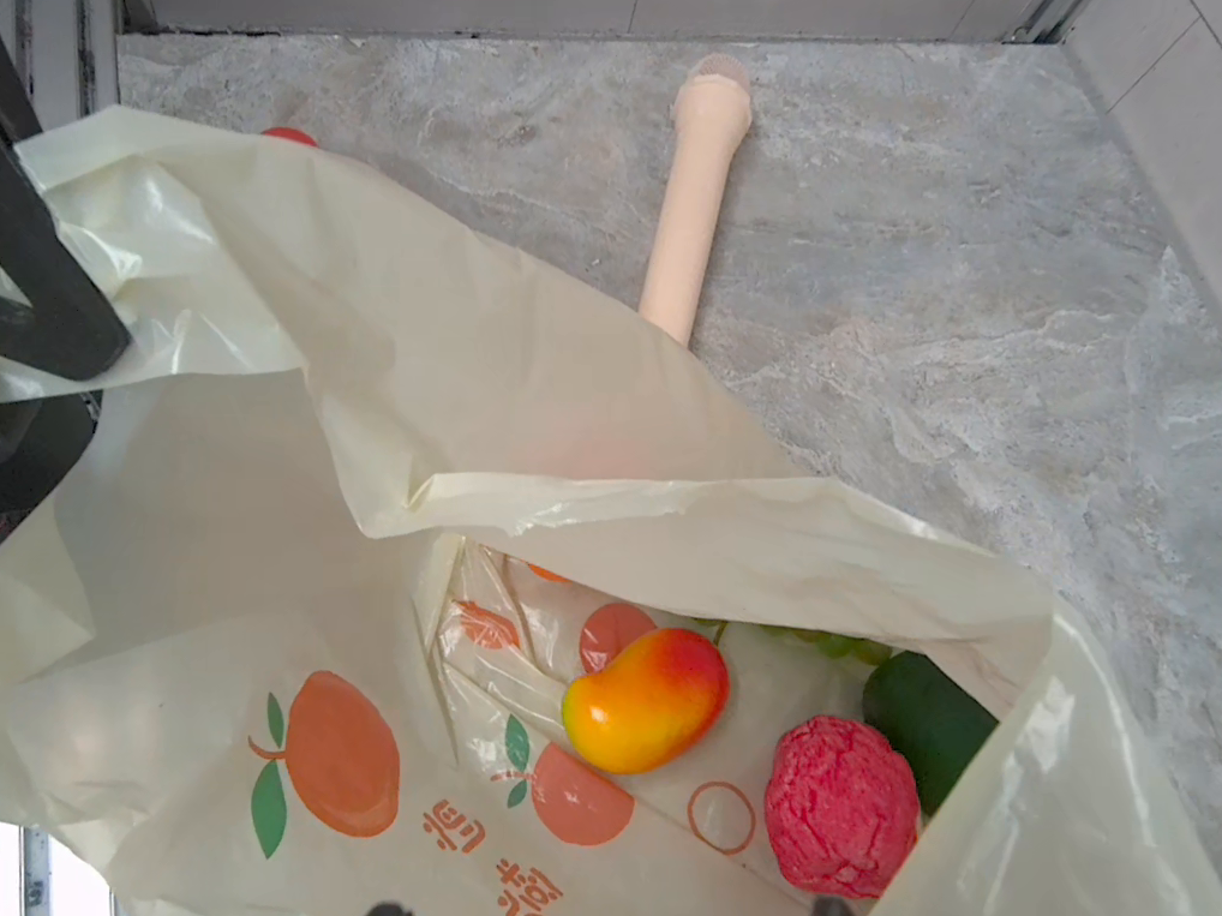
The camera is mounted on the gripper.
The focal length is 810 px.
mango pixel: (x=645, y=701)
